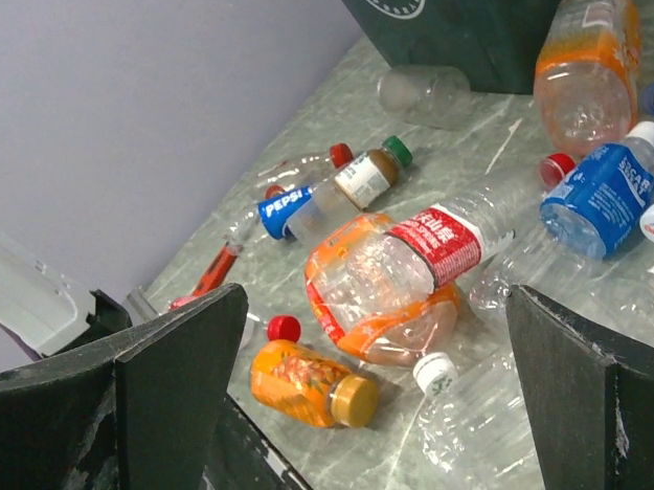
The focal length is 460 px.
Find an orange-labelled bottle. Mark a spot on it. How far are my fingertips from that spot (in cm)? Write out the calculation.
Where the fingertips would meet: at (375, 293), depth ≈ 14.9 cm
Orange-labelled bottle: at (302, 384), depth ≈ 37.2 cm
Ahead = object depth - fingertip depth = 37.2 - 14.9 = 22.3 cm
Right of the fingertips ≈ -6.9 cm
Down from the fingertips ≈ 10.3 cm
Straight-line distance = √(ahead² + right² + down²) = √(22.3² + (-6.9)² + 10.3²) = 25.5 cm
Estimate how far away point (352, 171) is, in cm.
54.0
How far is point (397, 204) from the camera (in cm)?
54.3
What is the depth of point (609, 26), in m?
0.36
